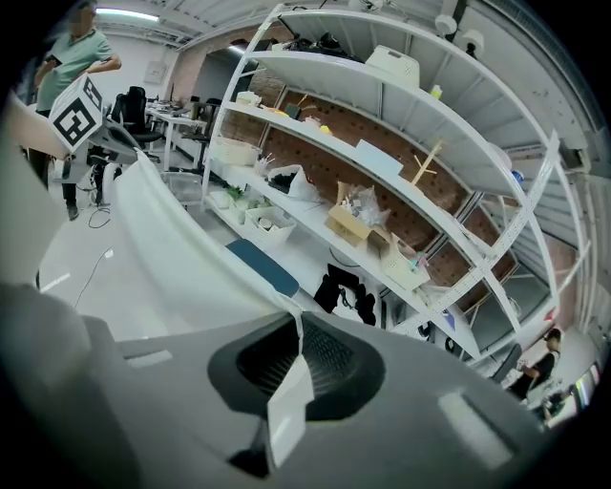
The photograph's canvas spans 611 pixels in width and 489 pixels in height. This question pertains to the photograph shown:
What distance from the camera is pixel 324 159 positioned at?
1216 millimetres

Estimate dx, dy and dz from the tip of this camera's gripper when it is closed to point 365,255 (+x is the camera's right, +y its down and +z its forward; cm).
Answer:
(35.5, 2.3, 65.7)

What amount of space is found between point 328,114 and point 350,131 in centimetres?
26.3

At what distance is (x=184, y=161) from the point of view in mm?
1873

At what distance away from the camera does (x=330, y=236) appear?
0.777 metres

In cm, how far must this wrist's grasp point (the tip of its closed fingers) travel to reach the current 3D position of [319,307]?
96.7

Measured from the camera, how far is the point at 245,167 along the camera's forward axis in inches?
38.64

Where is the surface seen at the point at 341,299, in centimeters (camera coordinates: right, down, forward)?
(28.6, 42.8, 100.8)

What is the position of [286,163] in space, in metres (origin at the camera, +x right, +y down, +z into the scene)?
(-0.165, -0.810, 1.382)

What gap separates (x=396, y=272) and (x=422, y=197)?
39.0 centimetres

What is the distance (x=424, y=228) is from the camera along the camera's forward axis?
1049mm

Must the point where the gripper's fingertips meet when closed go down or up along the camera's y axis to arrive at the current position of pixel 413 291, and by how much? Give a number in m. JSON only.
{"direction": "down", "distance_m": 0.246}

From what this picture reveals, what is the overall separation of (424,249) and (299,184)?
1.184 metres

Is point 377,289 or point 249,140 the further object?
point 249,140

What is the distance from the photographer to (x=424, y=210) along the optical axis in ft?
1.713

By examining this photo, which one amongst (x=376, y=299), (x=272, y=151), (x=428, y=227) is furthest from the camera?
(x=272, y=151)

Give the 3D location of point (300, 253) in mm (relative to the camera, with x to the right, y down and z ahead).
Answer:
(-21, 98, 1204)

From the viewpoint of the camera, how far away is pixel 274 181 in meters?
0.911

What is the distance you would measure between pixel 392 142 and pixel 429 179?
41.8 centimetres

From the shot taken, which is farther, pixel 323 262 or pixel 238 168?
pixel 323 262

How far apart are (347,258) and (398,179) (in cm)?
101.9

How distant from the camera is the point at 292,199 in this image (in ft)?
2.882

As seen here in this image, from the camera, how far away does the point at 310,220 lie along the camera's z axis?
79.2cm

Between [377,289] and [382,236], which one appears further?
[377,289]

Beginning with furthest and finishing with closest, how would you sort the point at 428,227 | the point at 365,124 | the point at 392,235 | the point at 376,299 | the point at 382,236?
the point at 376,299, the point at 428,227, the point at 365,124, the point at 392,235, the point at 382,236

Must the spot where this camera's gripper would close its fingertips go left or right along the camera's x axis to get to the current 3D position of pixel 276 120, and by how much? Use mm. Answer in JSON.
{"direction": "left", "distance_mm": 138}

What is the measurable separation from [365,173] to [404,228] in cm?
60.2
